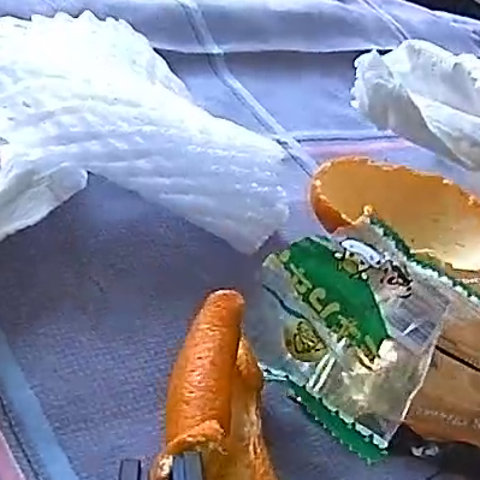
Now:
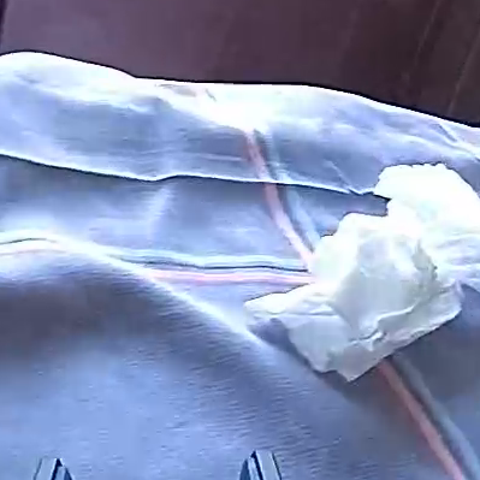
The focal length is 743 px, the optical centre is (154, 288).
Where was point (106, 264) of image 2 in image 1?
out of view
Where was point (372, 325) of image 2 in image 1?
out of view
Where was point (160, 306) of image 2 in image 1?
out of view
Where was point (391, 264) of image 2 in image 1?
out of view
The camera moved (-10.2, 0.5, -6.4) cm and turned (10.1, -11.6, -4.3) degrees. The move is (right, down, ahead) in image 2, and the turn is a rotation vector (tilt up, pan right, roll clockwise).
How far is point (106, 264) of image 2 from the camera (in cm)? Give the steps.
In image 1: out of view, so can't triangulate
Estimated depth ≈ 24.2 cm
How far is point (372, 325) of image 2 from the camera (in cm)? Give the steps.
In image 1: out of view, so can't triangulate
Estimated depth ≈ 22.0 cm
